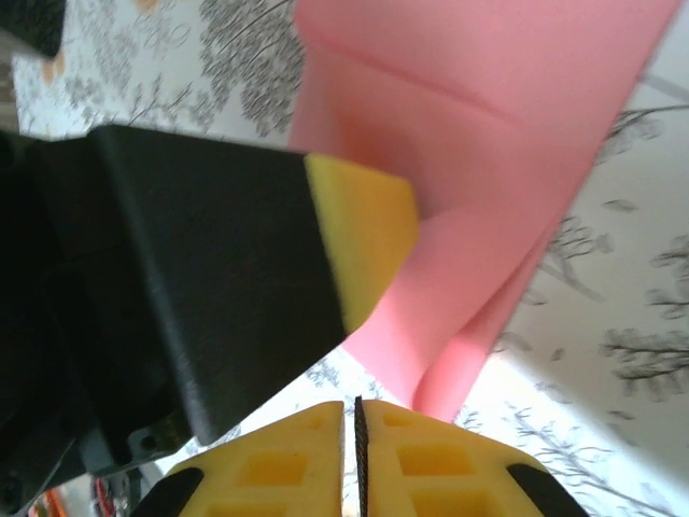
Along the viewing direction, how far away is the spot at pixel [478, 163]?
That's 10.2 cm.
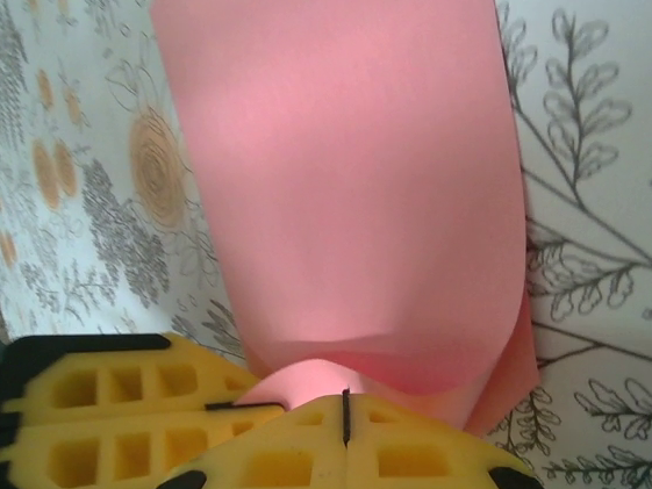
Along the viewing direction, how far away is the spot at pixel [306, 181]?
That's 10.5 cm.
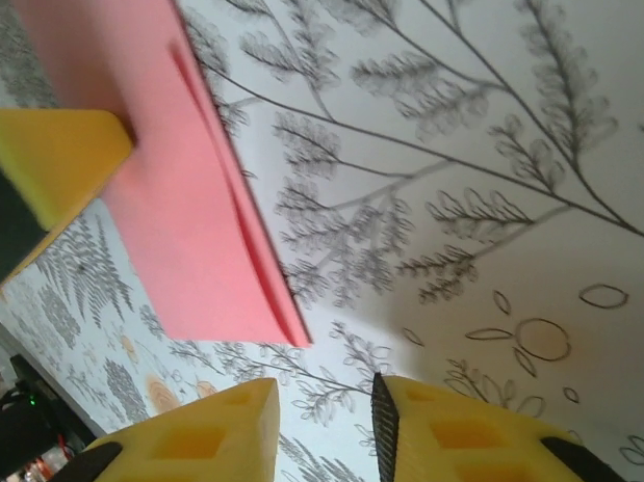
Along the viewing direction, how far away is the spot at pixel [469, 413]?
That's 7.1 cm.
